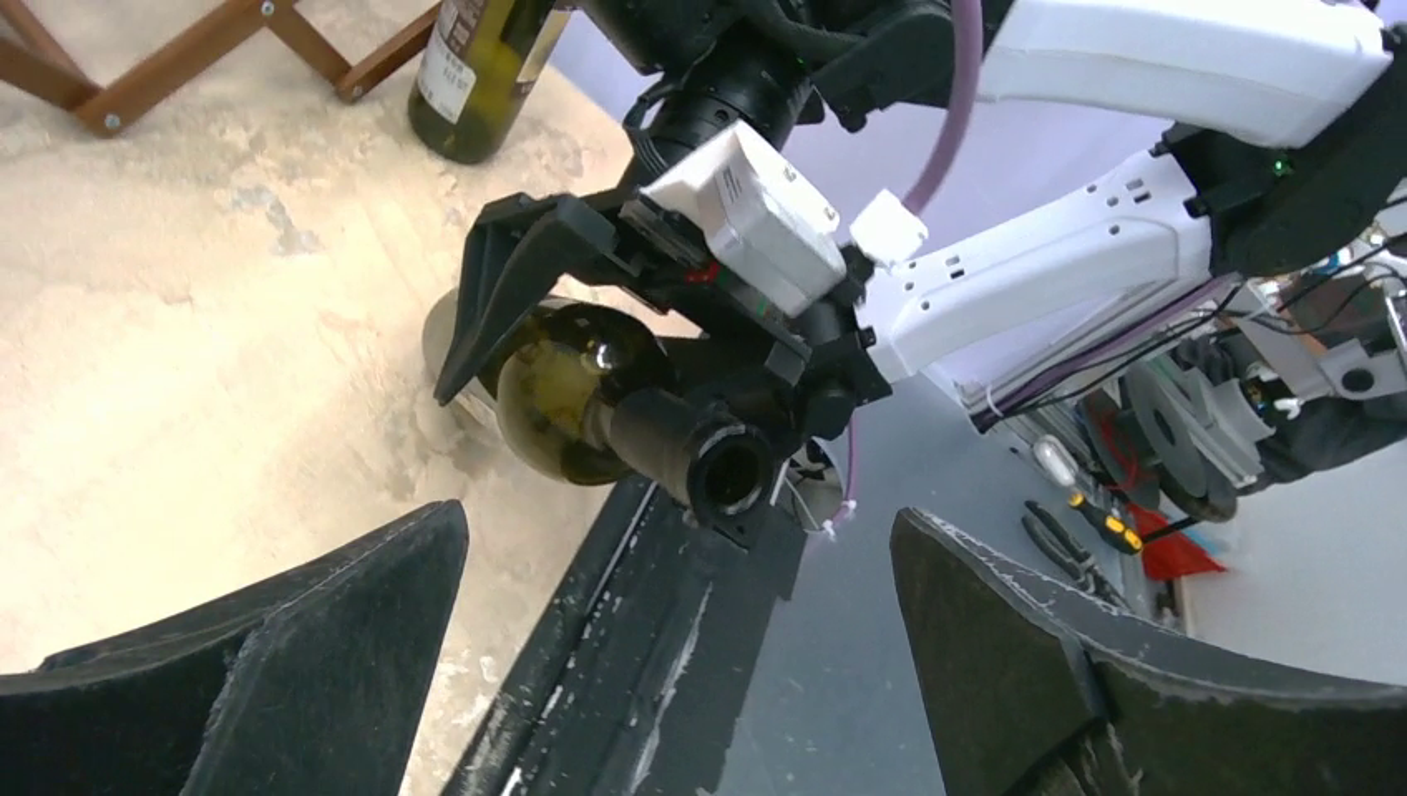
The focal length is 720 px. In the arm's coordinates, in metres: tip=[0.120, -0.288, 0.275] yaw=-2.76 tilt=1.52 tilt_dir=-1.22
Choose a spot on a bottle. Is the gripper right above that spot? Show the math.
Bottle: at (495, 37)
Spot straight below the gripper: (373, 761)
Offset right in the image ≈ -0.066 m, ignoring height (the point only appears right of the landing spot because of the viewpoint)
Offset up in the image ≈ 0.405 m
Image right, in the arm's axes = (cos(yaw), sin(yaw)) = (cos(-2.76), sin(-2.76)) = (-0.928, -0.372)
Image up, in the arm's axes = (-sin(yaw), cos(yaw)) = (0.372, -0.928)
Move = offset right · image right + offset up · image up = -0.066 · (-0.928, -0.372) + 0.405 · (0.372, -0.928) = (0.212, -0.351) m
New position = tip + move = (0.120, -0.288) + (0.212, -0.351) = (0.332, -0.639) m
Distance to move = √(0.212² + (-0.351)²) = 0.410 m
Lined up (within 0.02 m)? 0.410 ≥ 0.02, so no
